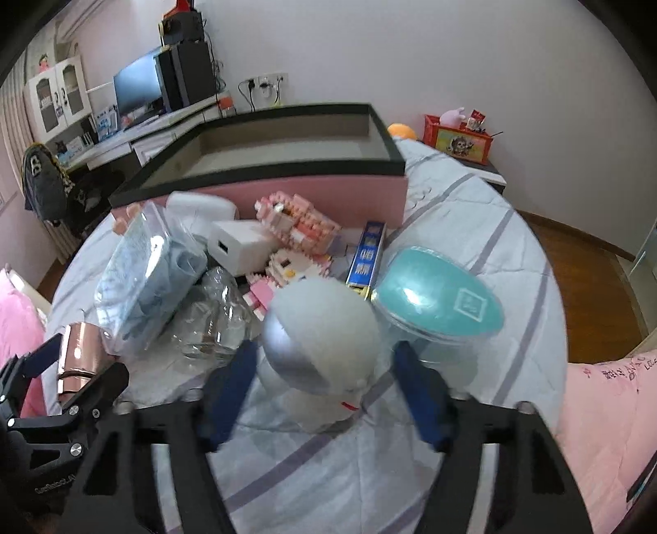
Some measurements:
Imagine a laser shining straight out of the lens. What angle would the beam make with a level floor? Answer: 47°
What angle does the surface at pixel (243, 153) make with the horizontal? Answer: 1°
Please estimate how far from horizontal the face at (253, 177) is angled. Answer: 77°
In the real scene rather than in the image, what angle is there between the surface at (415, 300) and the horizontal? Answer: 11°
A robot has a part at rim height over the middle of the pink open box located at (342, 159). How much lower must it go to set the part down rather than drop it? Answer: 5.3 cm
